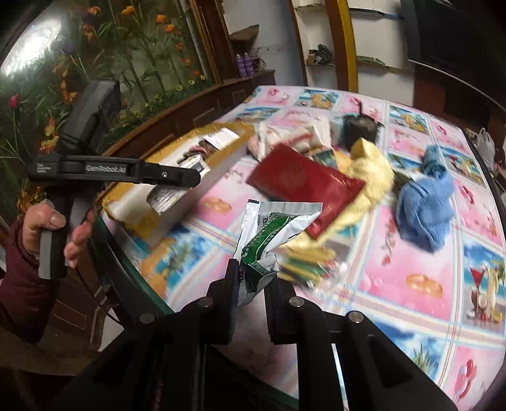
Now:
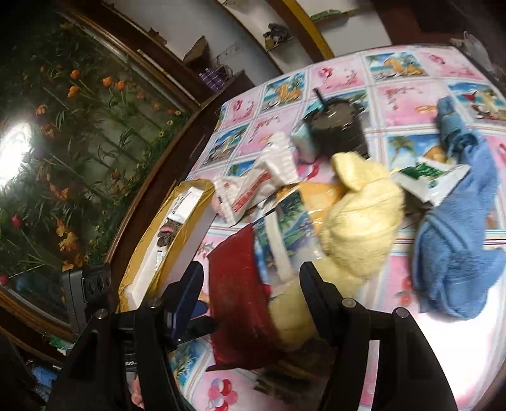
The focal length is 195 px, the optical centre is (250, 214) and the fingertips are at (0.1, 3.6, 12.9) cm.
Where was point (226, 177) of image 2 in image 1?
[271, 127]
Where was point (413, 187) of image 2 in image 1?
[402, 171]
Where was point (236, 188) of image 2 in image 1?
[276, 136]
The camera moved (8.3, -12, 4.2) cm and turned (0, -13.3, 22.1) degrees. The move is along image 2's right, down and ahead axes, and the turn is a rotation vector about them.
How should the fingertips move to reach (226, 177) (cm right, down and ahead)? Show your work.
Match in image 1: (271, 127)
Lens distortion: too large to triangulate
Depth ≈ 27.3 cm
Right of the camera = (x - centre x) * depth / focal length = (226 - 250) * 27.3 / 195 = -3.4 cm
Down from the camera = (y - centre y) * depth / focal length = (177 - 214) * 27.3 / 195 = -5.2 cm
From the fingertips = (right, down, depth) - fingertips = (-3.4, -5.2, 27.3) - (0.1, 3.6, 12.9) = (-3.5, -8.8, 14.4) cm
If I closed now, would that point be between the fingertips? no
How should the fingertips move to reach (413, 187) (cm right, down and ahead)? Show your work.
Match in image 1: (402, 171)
Lens distortion: too large to triangulate
Depth ≈ 11.3 cm
Right of the camera ≈ 12.9 cm
Down from the camera ≈ -2.1 cm
From the fingertips = (right, down, depth) - fingertips = (12.9, -2.1, 11.3) - (0.1, 3.6, 12.9) = (12.8, -5.7, -1.6) cm
If I closed now, would that point be between the fingertips? no
